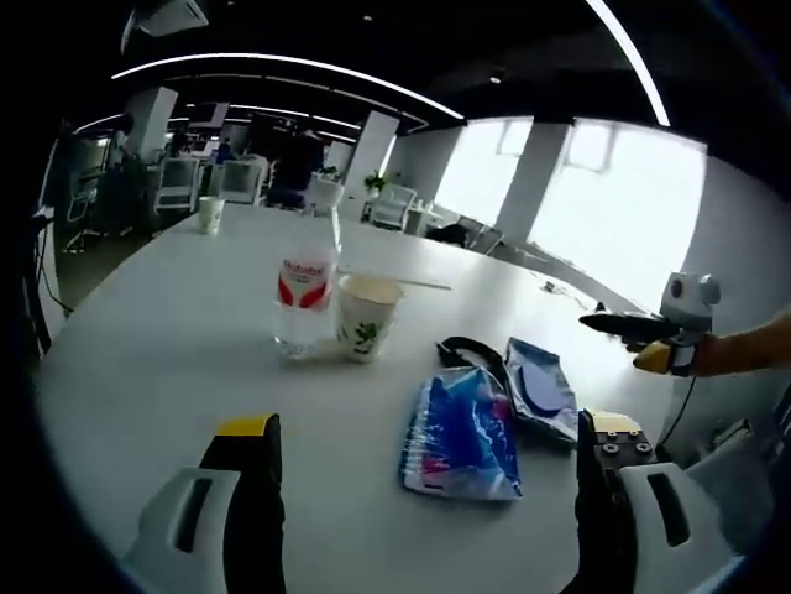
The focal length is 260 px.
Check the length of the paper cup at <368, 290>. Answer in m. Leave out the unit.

0.096

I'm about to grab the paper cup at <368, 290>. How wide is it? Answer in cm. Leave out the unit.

5.6

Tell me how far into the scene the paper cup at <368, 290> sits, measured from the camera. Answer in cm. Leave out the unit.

29.9

